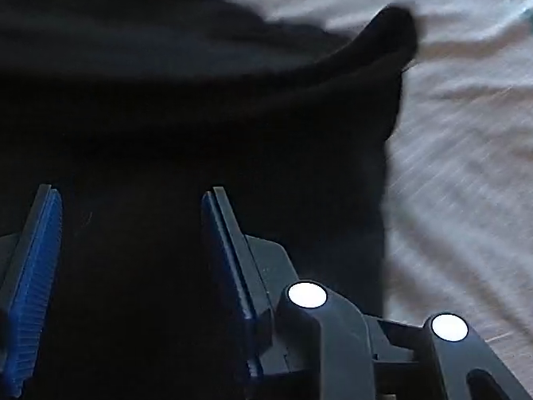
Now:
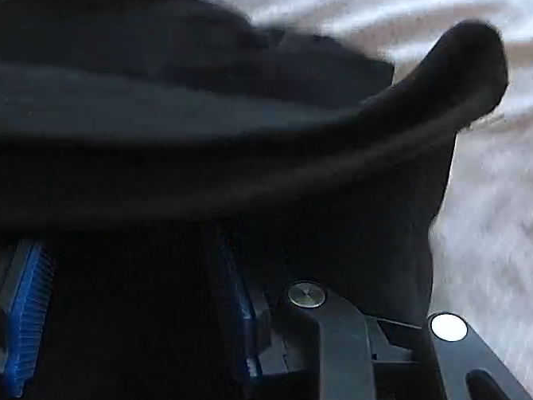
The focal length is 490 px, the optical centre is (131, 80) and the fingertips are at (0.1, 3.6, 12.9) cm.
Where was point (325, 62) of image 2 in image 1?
[310, 39]
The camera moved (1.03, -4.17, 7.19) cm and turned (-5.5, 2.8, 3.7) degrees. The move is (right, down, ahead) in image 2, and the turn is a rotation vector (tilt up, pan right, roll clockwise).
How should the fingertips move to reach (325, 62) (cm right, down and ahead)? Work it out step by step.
In image 1: (310, 39)
Lens distortion: large, but it has little effect on this depth
With the camera's turn undone = (310, 39) rotated by (5.5, -2.8, -3.7) degrees = (281, -19)
Parallax in y = -19 - 62 = -81 px
Pixels from centre = -19 - 80 = -99 px
Depth = (focal length * move down - pixels from centre * move ahead) / parallax = (490 * (-4.17) - (-99) * 7.19) / (-81) = (-2043.3 - (-711.81)) / (-81) = -1331.49 / (-81) = 16.4 cm
Right of the camera: about 6.9 cm
Down from the camera: about -0.6 cm
From the fingertips = (right, down, depth) - fingertips = (6.9, -0.6, 16.4) - (0.1, 3.6, 12.9) = (6.8, -4.2, 3.5) cm
Would closing now pinch that exact spot? no
